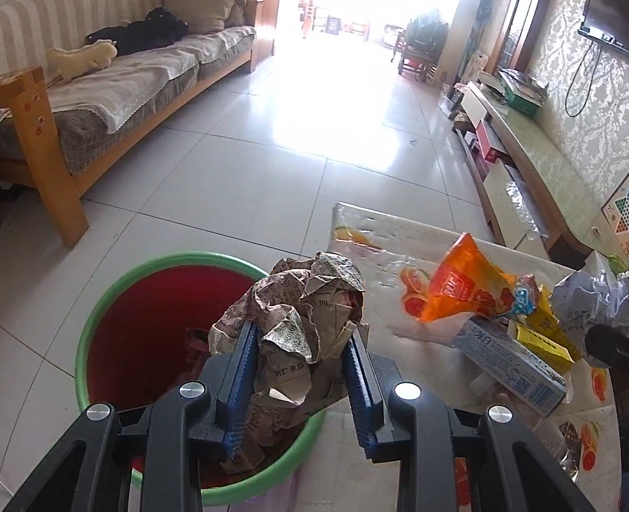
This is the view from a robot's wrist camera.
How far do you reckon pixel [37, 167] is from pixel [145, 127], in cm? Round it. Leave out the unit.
53
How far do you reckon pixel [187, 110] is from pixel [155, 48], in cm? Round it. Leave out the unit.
43
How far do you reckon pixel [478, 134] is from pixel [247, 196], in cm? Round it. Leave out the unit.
127
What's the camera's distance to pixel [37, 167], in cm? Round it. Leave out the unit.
58
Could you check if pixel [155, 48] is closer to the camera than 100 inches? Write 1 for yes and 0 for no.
1
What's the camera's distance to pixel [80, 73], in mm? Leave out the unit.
871
